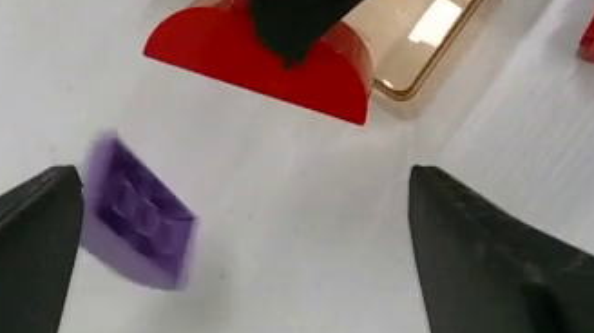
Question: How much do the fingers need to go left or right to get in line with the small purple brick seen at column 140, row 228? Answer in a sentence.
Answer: Centering the tool tip on the small purple brick seen at column 140, row 228 calls for a sideways translation of 4.1 centimetres to the left.

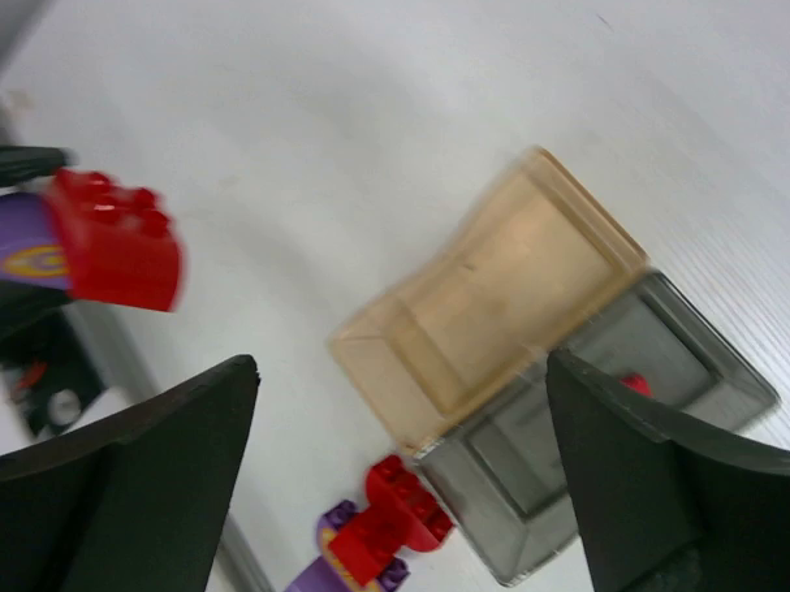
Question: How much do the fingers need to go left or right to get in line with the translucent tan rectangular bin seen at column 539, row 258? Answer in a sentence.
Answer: Centering the tool tip on the translucent tan rectangular bin seen at column 539, row 258 calls for a sideways translation of 8.0 centimetres to the right.

